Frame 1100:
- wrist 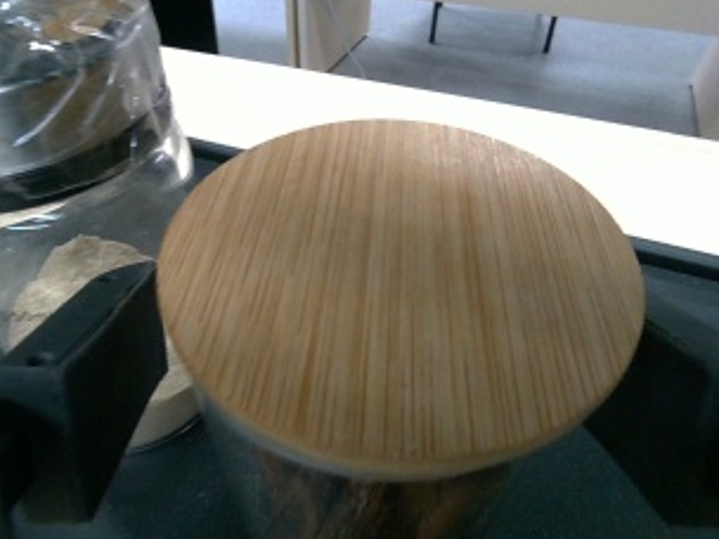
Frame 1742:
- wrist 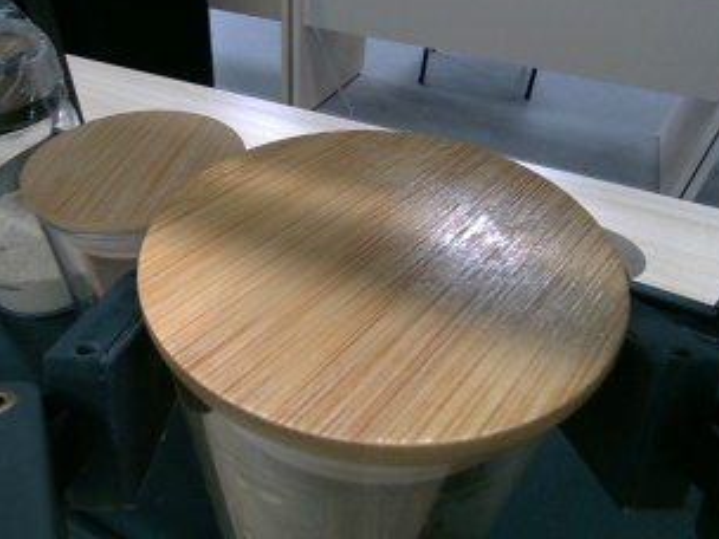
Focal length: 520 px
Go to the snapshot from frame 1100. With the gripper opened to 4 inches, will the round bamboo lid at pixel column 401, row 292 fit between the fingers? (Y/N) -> Y.
